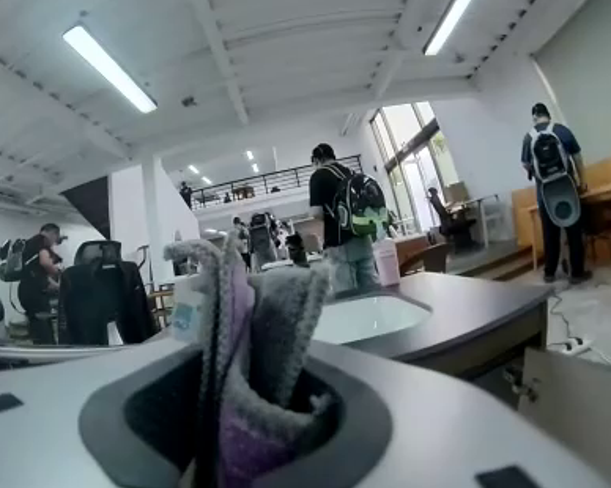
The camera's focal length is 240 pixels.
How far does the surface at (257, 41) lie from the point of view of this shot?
Approximately 6.0 feet.
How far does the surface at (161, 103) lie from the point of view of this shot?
Approximately 7.3 feet.
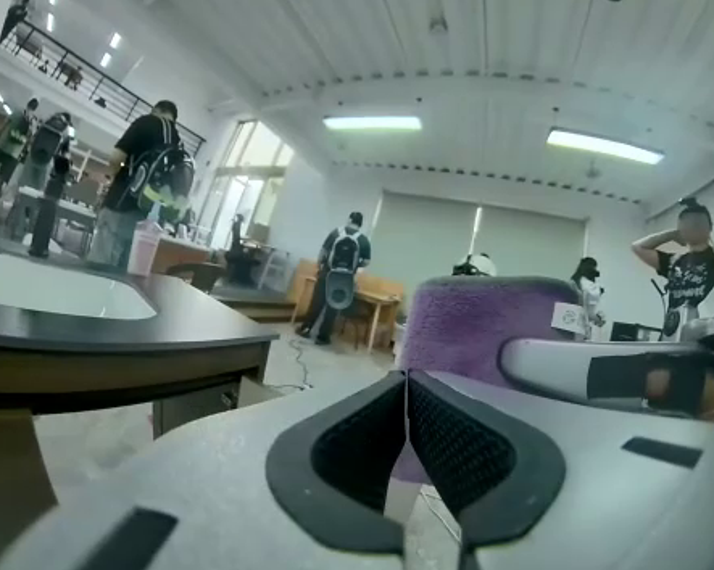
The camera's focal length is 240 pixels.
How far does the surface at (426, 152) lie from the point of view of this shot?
Approximately 10.4 feet.
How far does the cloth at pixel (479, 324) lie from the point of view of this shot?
Approximately 0.4 feet.
